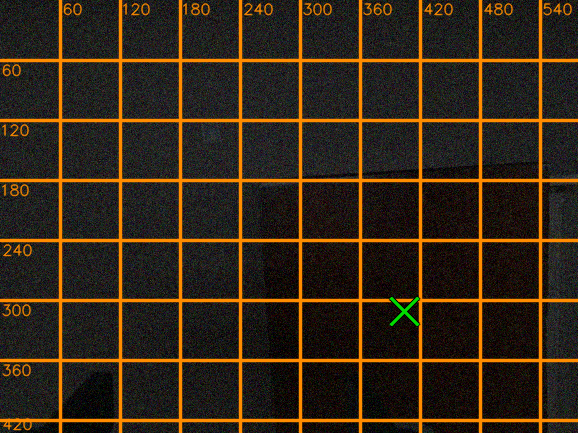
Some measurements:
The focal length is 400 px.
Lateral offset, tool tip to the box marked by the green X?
Best guess: 14.4 centimeters right.

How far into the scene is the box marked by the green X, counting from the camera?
Its depth is about 35.3 centimeters.

